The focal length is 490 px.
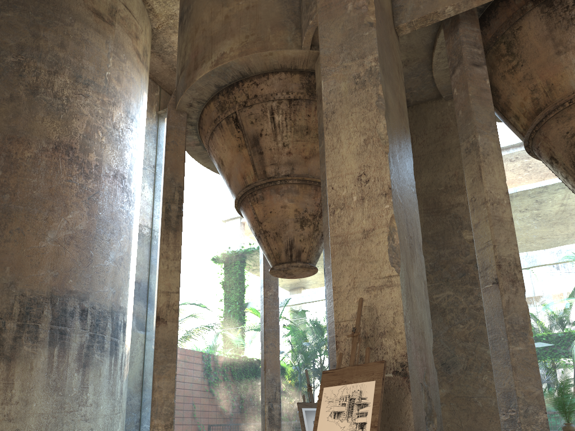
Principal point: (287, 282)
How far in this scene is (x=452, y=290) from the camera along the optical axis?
24.5ft

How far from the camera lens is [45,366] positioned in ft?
27.5

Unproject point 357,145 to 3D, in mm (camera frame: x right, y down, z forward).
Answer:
(676, -1310, 4733)

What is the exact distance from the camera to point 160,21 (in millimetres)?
13053

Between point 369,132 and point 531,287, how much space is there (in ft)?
166

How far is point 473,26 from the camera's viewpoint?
6198mm

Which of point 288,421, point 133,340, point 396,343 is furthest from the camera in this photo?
point 288,421

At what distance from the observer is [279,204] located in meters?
7.86

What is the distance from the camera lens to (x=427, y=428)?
4.33 meters

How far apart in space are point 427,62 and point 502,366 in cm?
493

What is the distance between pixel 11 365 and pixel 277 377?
15.1 ft

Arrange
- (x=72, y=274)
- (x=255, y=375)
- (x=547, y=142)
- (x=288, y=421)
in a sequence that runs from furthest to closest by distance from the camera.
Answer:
(x=255, y=375)
(x=288, y=421)
(x=72, y=274)
(x=547, y=142)

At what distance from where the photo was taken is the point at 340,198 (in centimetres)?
468

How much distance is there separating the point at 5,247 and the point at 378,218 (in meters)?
6.94

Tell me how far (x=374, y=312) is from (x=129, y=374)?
9.72 meters

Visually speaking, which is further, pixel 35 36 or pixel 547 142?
pixel 35 36

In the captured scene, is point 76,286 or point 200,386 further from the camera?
point 200,386

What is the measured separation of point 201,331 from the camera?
129 ft

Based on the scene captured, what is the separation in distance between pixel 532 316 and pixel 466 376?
3882 centimetres

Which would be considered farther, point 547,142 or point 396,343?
point 547,142

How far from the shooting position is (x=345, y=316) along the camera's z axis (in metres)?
4.36

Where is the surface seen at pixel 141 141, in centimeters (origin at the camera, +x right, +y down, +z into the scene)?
(-353, -340, 1192)

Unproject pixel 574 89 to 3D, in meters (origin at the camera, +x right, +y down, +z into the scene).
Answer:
(3.48, -2.34, 5.98)
